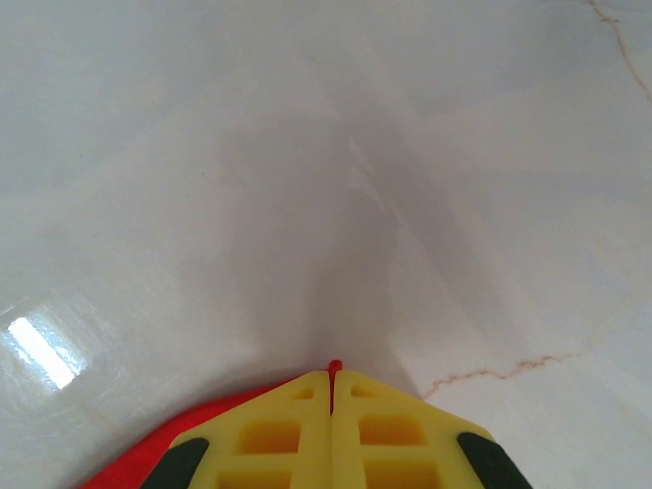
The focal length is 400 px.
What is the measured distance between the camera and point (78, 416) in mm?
98

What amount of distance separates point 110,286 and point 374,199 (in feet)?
0.21

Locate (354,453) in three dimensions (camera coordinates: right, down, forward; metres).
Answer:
(0.004, 0.031, 0.059)

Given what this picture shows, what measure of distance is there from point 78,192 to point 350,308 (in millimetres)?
68

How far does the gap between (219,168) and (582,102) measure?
87mm

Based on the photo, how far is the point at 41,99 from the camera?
0.274 ft

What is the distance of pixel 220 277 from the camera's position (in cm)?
9.5

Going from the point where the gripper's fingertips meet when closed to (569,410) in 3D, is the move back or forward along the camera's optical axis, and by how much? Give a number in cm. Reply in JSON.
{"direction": "forward", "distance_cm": 1.9}

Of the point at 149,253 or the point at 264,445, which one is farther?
the point at 149,253

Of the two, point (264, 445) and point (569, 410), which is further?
point (569, 410)

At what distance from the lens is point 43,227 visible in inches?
3.49

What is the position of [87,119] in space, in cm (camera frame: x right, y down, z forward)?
(-5.1, -2.7, 8.5)

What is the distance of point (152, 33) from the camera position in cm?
8.3

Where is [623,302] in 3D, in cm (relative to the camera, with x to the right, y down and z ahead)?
(8.0, 1.6, 10.7)

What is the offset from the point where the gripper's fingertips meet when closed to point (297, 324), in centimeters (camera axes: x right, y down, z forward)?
(-0.9, -1.5, 0.6)

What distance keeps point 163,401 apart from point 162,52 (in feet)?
0.27

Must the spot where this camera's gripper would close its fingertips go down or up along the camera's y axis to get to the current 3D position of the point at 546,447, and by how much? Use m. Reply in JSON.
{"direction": "down", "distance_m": 0.024}

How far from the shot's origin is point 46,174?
3.41 inches

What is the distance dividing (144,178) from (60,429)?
0.217ft

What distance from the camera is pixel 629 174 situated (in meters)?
0.10

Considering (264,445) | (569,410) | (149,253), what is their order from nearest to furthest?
(264,445), (149,253), (569,410)

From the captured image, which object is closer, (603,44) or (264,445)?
(264,445)

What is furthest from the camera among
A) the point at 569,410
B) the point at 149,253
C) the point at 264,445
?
the point at 569,410

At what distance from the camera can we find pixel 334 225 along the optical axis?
0.312 ft

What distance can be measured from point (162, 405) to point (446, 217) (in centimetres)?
8.5

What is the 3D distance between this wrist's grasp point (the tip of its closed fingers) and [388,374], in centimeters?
1.8

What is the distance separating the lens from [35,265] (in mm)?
90
